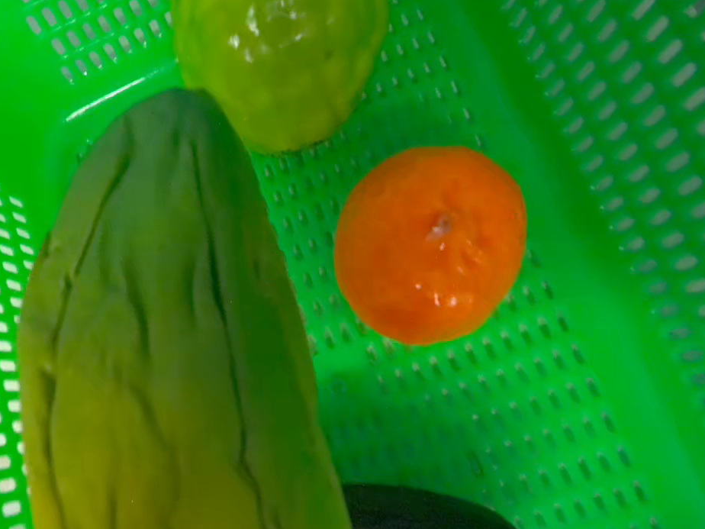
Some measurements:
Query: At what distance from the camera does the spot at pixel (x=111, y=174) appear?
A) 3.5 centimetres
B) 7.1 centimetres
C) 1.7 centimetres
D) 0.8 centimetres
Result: B
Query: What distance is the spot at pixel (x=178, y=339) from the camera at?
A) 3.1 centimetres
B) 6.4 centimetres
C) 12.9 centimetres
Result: B
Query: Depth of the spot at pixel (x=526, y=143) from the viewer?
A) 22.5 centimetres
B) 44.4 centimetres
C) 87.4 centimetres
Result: A
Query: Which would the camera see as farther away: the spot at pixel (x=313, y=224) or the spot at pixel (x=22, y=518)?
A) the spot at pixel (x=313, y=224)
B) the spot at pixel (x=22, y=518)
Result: A
